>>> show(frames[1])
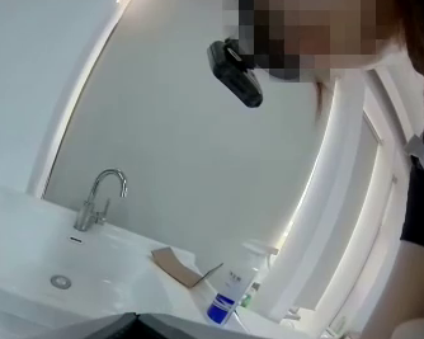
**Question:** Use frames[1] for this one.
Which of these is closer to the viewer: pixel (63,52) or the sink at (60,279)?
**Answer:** The sink at (60,279)

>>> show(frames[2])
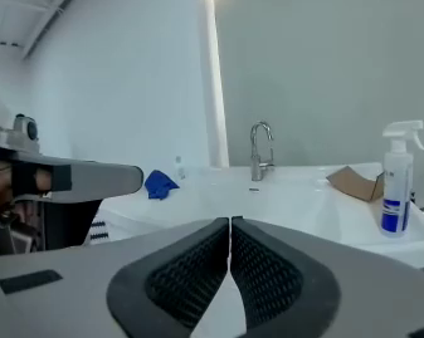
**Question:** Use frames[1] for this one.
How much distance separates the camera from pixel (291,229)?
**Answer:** 143.1 centimeters

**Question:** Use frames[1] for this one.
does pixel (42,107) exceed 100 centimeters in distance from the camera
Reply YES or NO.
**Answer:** NO

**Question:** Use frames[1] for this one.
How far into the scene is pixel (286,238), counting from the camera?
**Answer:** 143.2 centimeters

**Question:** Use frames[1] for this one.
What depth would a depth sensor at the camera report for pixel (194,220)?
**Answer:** 105.1 centimeters

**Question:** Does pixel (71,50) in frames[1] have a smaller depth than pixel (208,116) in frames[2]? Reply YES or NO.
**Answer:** YES

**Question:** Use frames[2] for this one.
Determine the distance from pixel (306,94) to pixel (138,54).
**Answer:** 110.5 centimeters

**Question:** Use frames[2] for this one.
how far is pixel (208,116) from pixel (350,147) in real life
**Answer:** 75.8 centimeters

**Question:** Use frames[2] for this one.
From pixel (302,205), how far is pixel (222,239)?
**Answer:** 55.9 centimeters

